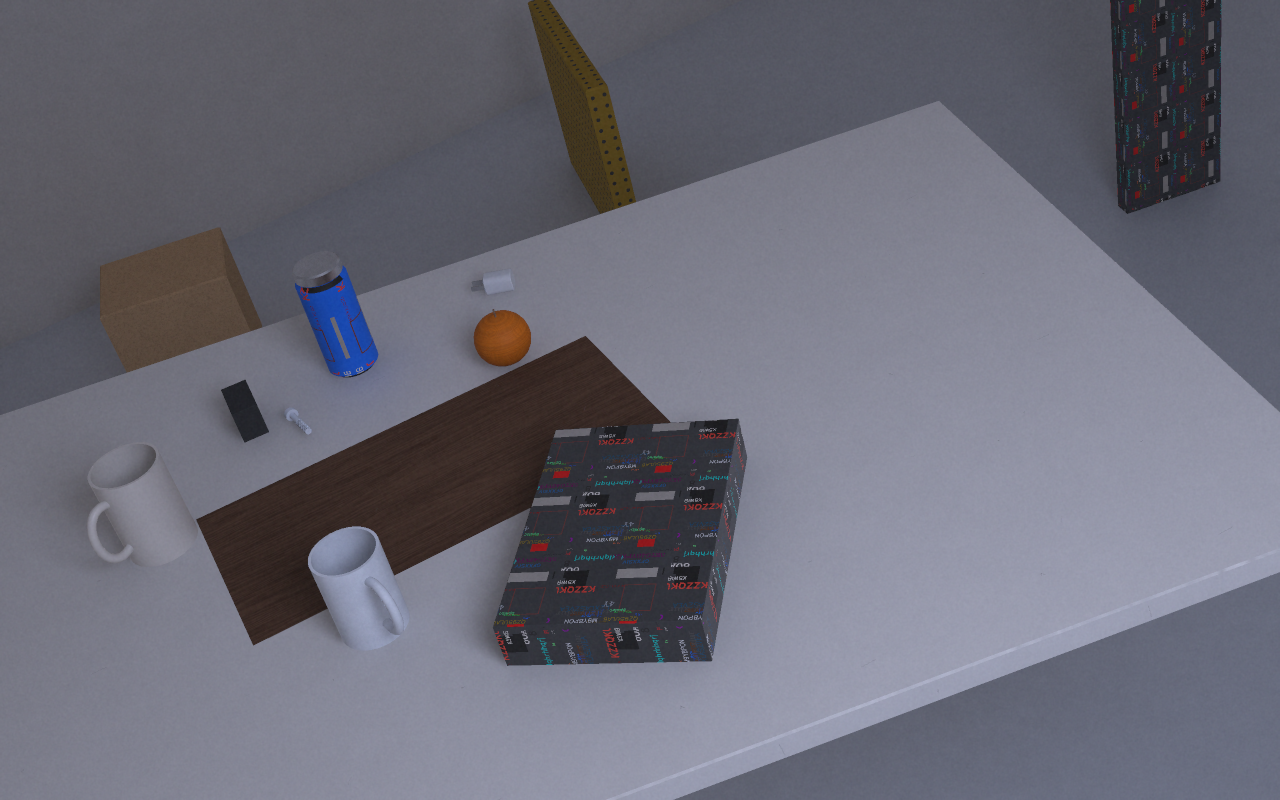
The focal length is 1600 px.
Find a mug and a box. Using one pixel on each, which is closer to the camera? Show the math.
Mug: at (360, 592), depth ≈ 150.3 cm
Box: at (244, 411), depth ≈ 185.0 cm
Compare the depths: 150.3 < 185.0
Closer to the camera: mug
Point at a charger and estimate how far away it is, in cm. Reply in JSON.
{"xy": [495, 282], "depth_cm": 199.8}
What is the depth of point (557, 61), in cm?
366.1
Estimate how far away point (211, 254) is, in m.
3.528
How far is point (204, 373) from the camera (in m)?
2.011
